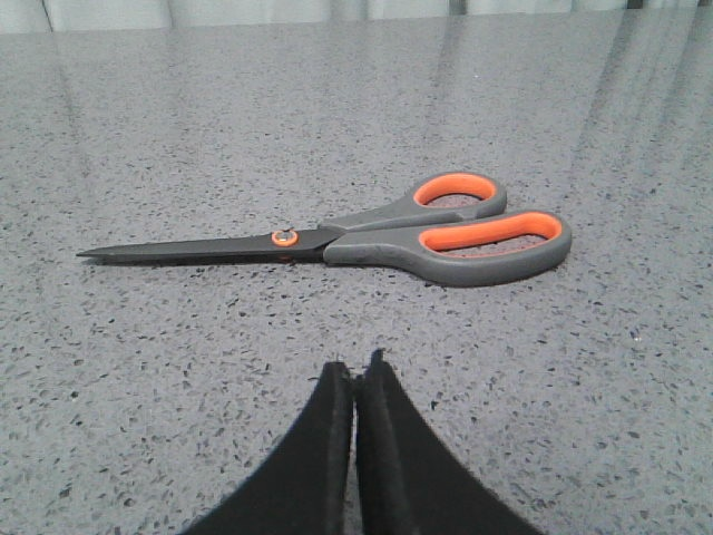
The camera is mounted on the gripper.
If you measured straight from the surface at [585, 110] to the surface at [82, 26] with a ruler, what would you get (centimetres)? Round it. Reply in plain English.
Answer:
Straight-line distance, the surface at [585, 110] to the surface at [82, 26]: 44 centimetres.
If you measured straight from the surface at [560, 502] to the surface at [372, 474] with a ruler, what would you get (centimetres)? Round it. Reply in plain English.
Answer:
Straight-line distance, the surface at [560, 502] to the surface at [372, 474]: 8 centimetres.
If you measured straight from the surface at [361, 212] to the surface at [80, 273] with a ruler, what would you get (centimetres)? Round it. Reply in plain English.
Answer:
Straight-line distance, the surface at [361, 212] to the surface at [80, 273]: 12 centimetres.
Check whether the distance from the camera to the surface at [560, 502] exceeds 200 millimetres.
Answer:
No
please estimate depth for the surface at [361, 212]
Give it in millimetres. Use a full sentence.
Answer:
The depth of the surface at [361, 212] is 261 millimetres.
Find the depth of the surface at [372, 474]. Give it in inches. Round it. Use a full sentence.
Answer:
Relative to the camera, the surface at [372, 474] sits at a depth of 3 inches.
